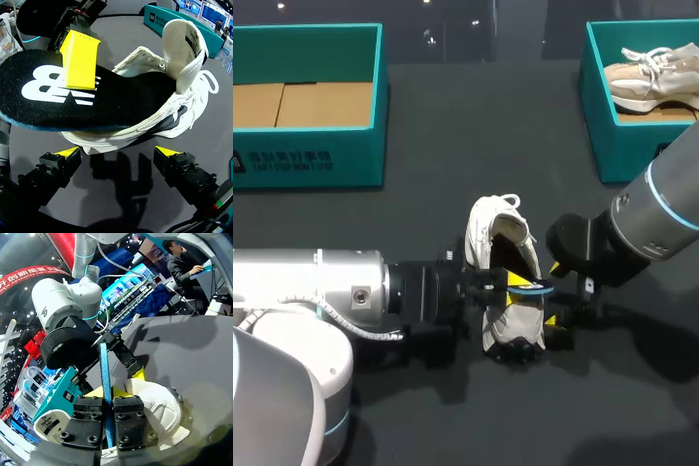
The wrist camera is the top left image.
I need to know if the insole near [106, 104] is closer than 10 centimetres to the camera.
Yes.

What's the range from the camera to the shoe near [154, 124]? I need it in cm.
8.8 centimetres.

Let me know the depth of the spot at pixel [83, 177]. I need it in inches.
6.0 inches.

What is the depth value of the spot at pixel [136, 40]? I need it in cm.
31.3 centimetres.

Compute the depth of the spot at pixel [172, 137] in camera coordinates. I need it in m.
0.162 metres.

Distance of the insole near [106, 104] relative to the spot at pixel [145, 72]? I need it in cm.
8.4 centimetres.

